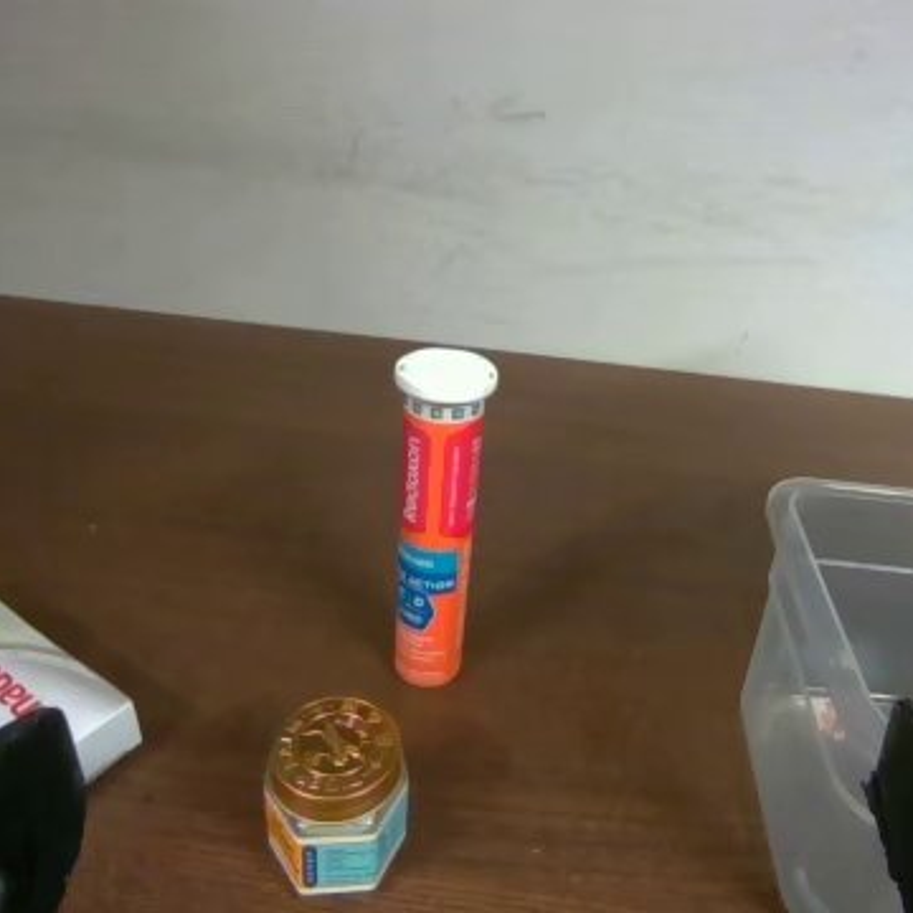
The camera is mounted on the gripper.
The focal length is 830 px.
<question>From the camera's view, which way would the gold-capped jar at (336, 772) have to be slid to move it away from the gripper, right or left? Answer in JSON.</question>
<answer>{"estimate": "left"}</answer>
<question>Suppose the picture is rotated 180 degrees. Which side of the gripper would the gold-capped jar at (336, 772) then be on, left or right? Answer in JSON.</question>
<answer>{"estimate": "right"}</answer>
